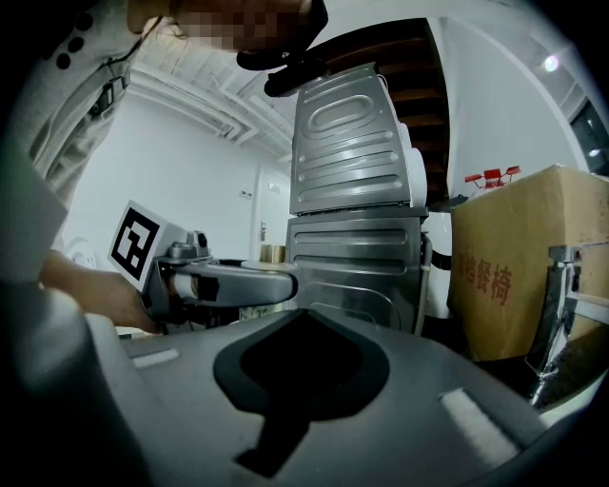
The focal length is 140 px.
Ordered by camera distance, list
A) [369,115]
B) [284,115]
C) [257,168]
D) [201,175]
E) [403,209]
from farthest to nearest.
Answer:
[257,168], [284,115], [201,175], [369,115], [403,209]

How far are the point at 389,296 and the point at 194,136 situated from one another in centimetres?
236.3

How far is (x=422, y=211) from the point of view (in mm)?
349

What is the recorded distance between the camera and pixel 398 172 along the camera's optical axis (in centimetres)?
38.5

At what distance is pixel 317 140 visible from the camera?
54.4cm

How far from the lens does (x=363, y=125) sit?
0.441 meters

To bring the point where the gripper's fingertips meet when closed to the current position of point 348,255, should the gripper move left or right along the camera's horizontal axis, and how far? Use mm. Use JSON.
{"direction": "right", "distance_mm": 141}

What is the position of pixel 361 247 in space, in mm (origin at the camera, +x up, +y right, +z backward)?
(-23, 169, -441)

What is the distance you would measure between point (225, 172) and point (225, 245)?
3.246 ft

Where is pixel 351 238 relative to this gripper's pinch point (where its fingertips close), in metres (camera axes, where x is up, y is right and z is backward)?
(0.060, 0.150, -0.354)

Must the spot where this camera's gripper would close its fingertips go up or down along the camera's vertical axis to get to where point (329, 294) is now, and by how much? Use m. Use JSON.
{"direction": "down", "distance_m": 0.137}

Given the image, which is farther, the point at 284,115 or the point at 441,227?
the point at 284,115

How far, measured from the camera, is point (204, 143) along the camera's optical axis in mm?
1388

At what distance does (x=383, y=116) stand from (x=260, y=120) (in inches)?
70.73

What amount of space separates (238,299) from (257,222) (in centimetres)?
219.4

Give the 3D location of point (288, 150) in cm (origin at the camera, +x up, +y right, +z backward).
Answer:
(154.3, -32.8, -223.5)

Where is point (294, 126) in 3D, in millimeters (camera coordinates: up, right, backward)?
(578, -68, -621)

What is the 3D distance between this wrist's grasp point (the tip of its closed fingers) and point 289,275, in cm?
2.9

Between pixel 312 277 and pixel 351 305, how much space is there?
0.562ft

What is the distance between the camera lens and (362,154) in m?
0.447

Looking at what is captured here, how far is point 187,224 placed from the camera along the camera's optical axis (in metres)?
1.341

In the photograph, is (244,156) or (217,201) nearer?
(217,201)

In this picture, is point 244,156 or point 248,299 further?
point 244,156

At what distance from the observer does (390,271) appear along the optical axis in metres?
0.392

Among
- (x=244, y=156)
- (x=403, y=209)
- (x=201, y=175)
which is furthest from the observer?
(x=244, y=156)

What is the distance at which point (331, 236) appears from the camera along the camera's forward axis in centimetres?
49.6

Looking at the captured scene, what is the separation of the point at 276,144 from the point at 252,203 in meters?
1.100
